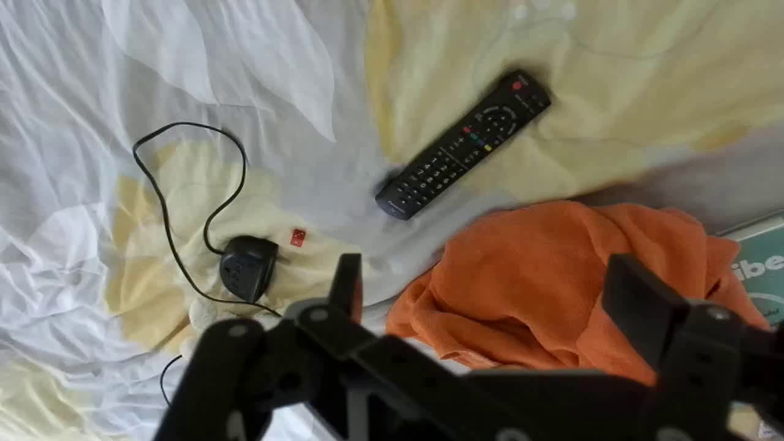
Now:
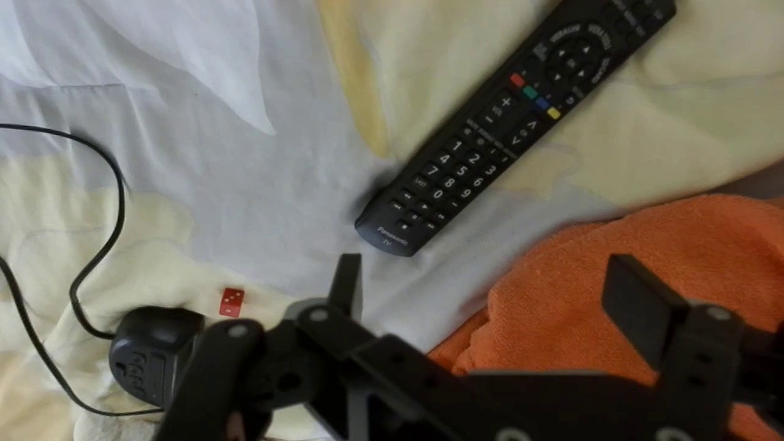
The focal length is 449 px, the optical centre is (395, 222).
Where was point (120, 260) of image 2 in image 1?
[235, 205]
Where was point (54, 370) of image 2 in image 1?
[183, 269]
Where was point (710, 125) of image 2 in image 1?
[568, 163]
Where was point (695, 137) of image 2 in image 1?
[560, 168]
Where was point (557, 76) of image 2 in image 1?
[488, 129]
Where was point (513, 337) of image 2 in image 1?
[453, 267]
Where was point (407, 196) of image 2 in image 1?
[405, 184]
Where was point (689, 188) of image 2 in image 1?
[558, 196]
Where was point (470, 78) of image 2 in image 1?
[444, 124]
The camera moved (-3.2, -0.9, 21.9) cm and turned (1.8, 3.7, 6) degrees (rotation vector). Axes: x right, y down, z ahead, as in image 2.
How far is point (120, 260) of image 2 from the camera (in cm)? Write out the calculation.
Same point in image 1: (235, 205)
Lens distortion: small
With the camera's turn undone = (235, 205) rotated by (-1.8, -3.7, -6) degrees = (201, 238)
Disparity in x = 201 - 120 = 81 px
Pixels from centre = 201 - 395 = -194 px
Depth = (focal length * move right - pixels from centre * move ahead) / disparity = (449 * (-3.2) - (-194) * 21.9) / 81 = (-1436.8 - (-4248.6)) / 81 = 2811.8 / 81 = 34.7 cm
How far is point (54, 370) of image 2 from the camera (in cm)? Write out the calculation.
Same point in image 1: (183, 269)
Lens distortion: small
With the camera's turn undone = (183, 269) rotated by (-1.8, -3.7, -6) degrees = (152, 309)
Disparity in x = 152 - 54 = 98 px
Pixels from centre = 152 - 395 = -243 px
Depth = (focal length * move right - pixels from centre * move ahead) / disparity = (449 * (-3.2) - (-243) * 21.9) / 98 = (-1436.8 - (-5321.7)) / 98 = 3884.9 / 98 = 39.6 cm
